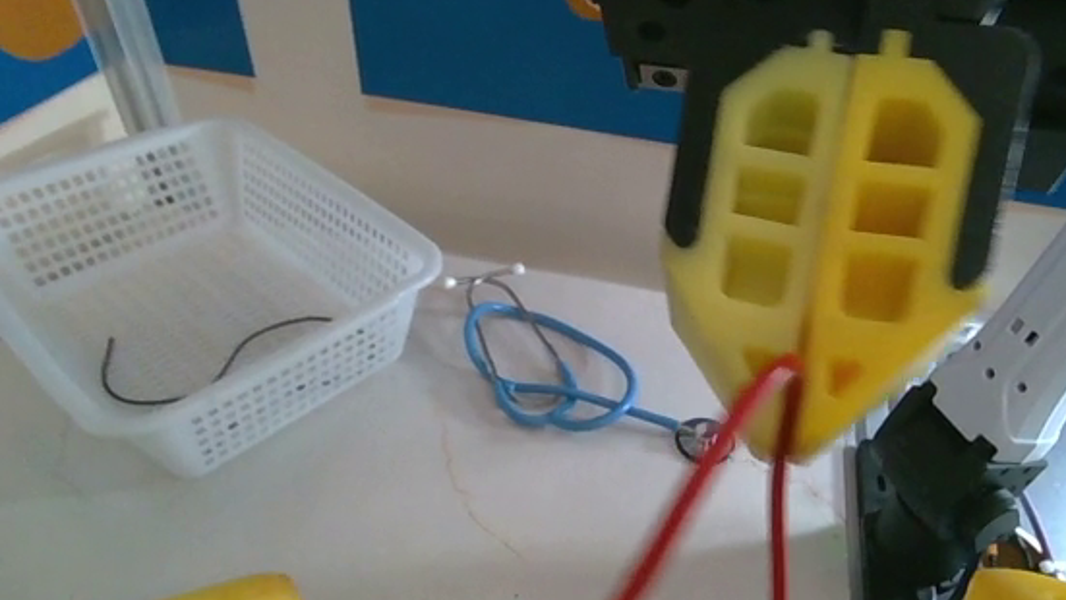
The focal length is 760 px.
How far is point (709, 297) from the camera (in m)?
0.12
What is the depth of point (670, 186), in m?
0.12
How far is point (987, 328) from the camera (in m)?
0.42
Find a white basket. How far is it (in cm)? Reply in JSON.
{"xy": [169, 242], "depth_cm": 71.9}
